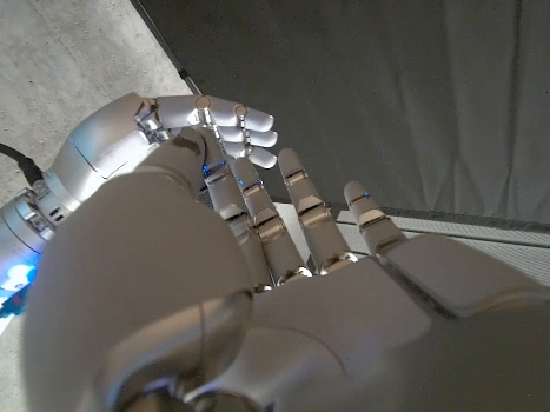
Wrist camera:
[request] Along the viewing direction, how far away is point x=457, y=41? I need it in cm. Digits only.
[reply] 44.5
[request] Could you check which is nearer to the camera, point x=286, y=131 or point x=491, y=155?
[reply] point x=491, y=155
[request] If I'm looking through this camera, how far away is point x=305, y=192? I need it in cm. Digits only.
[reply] 13.6
